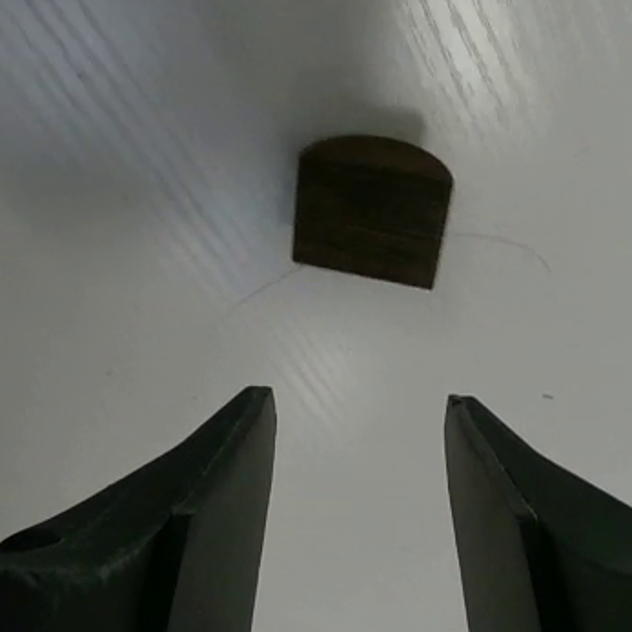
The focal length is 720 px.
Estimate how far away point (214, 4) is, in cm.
14.7
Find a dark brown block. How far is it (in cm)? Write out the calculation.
Location: (372, 212)
Edge pixels: (295, 191), (447, 221)
Size in pixels = sqrt((447 - 295)^2 + (221 - 191)^2) = 155 px
Physical size ≈ 3.6 cm
Distance from the camera = focal length * physical size / size in pixels = 720 * 3.6 / 155 = 16.7 cm
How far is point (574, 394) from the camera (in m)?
0.230
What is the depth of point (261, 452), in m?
0.131
